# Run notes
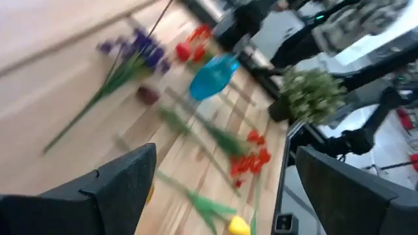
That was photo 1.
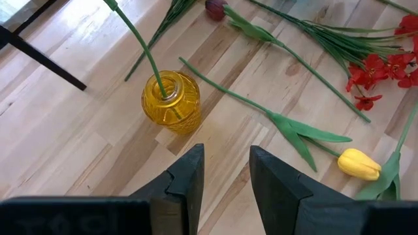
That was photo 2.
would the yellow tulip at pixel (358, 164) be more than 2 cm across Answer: Yep
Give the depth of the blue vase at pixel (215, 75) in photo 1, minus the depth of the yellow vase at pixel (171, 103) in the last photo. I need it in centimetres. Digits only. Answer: 23.5
